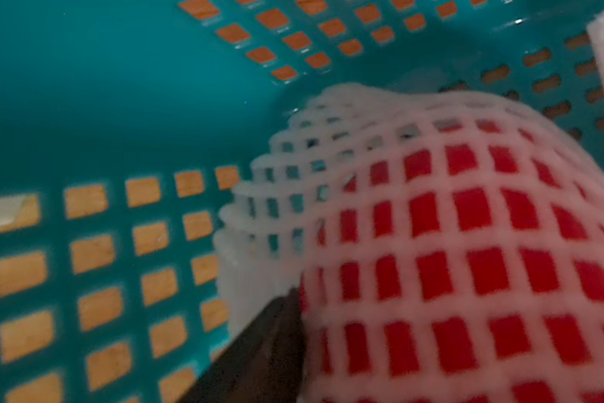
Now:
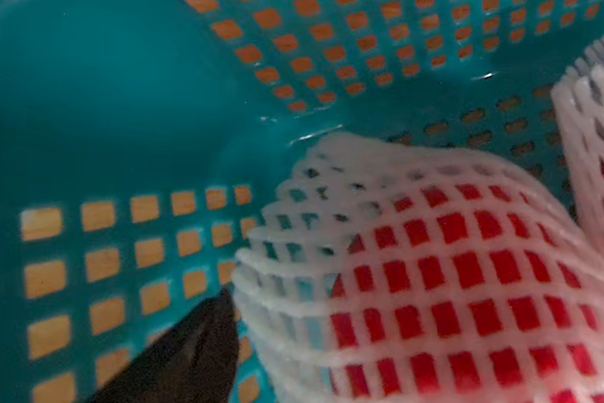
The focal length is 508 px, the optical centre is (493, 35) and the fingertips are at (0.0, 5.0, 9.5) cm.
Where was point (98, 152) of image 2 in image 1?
[6, 135]
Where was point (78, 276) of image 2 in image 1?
out of view
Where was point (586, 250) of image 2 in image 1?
out of view
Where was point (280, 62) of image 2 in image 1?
[244, 17]
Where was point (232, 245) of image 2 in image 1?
[211, 237]
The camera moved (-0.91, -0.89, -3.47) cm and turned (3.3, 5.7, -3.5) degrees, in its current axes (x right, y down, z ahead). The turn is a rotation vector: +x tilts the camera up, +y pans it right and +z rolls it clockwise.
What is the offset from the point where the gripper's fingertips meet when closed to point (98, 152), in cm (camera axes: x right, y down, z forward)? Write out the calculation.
Match in image 1: (6, 135)
Lens distortion: small
With the camera's turn undone = (6, 135) rotated by (-3.3, -5.7, 3.5) degrees = (-116, 143)
Parallax in x = -116 - 98 = -214 px
Pixels from centre = -116 - 493 = -609 px
Depth = (focal length * move right - pixels from centre * move ahead) / parallax = (508 * (-0.91) - (-609) * (-3.47)) / (-214) = (-462.28 - 2113.23) / (-214) = -2575.51 / (-214) = 12.0 cm
Right of the camera: about -9.4 cm
Down from the camera: about 2.6 cm
Offset = (right, down, depth) - fingertips = (-9.4, 2.6, 12.0) - (0.0, 5.0, 9.5) = (-9.4, -2.4, 2.5) cm
Between the fingers? no
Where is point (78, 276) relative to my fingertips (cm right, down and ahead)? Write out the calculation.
Match in image 1: out of view, so can't triangulate
Depth: about 11.2 cm
Right of the camera: about -9.2 cm
Down from the camera: about 5.0 cm
Offset = (right, down, depth) - fingertips = (-9.2, 5.0, 11.2) - (0.0, 5.0, 9.5) = (-9.2, 0.0, 1.7) cm
Between the fingers? no
